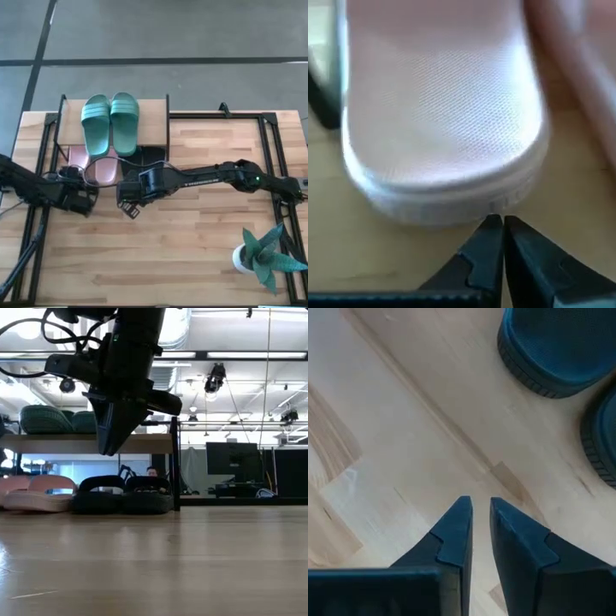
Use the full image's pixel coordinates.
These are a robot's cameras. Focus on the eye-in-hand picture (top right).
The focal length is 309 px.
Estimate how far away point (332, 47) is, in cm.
16.9
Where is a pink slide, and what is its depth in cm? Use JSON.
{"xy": [439, 106], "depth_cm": 11.8}
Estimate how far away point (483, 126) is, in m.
0.112
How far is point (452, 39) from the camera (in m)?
0.134
